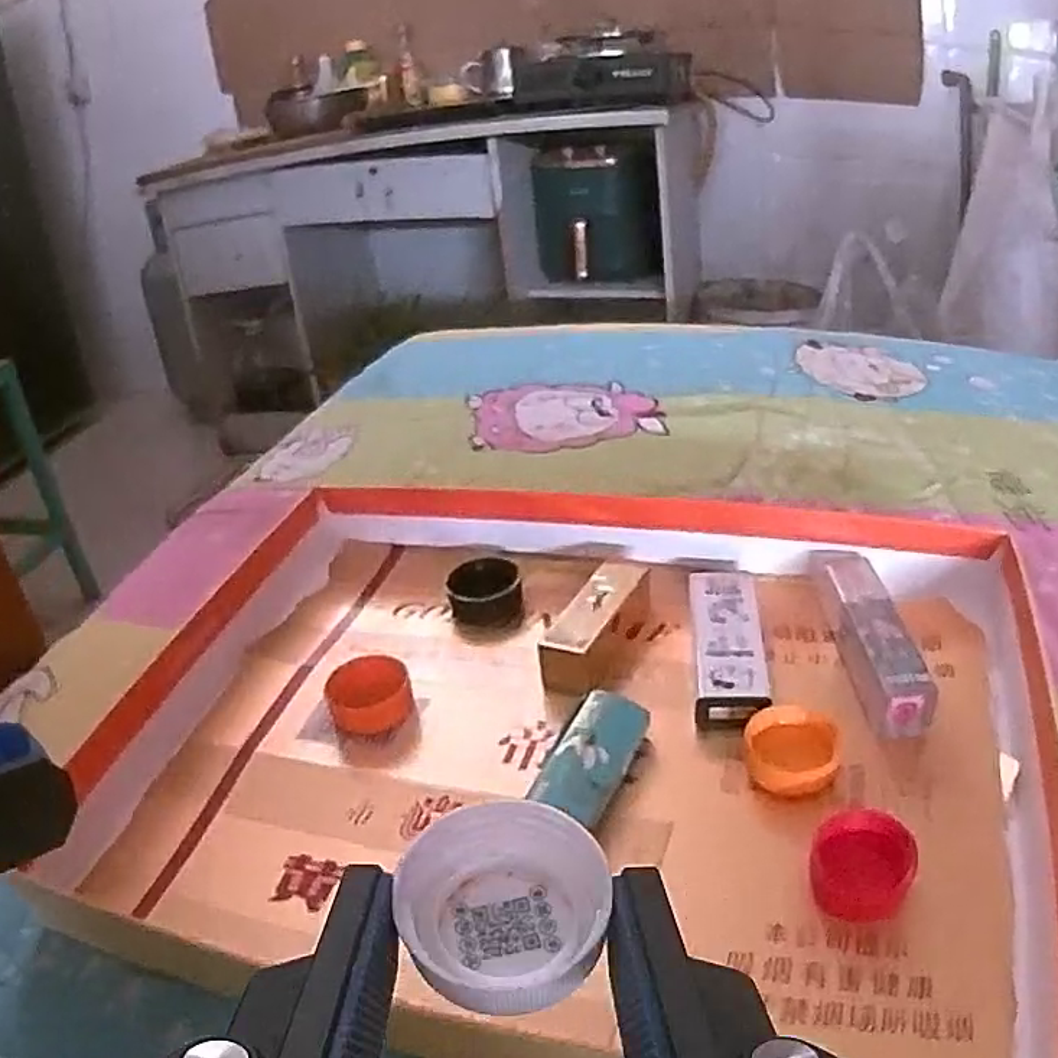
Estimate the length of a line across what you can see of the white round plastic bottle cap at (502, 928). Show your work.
Physical size ≈ 3.0 cm
Edge pixels: (502, 801), (502, 1013)
Size in the image = 1013 − 801 = 212 px
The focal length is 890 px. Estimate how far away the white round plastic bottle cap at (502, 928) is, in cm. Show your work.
Depth = focal length × physical size ÷ size in the image = 890 × 3.0 ÷ 212 = 12.6 cm
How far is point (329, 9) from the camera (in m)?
1.791
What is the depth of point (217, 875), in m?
0.263
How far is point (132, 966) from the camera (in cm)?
23.9
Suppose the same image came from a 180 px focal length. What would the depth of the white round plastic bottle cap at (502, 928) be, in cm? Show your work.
Depth = focal length × physical size ÷ size in the image = 180 × 3.0 ÷ 212 = 2.5 cm
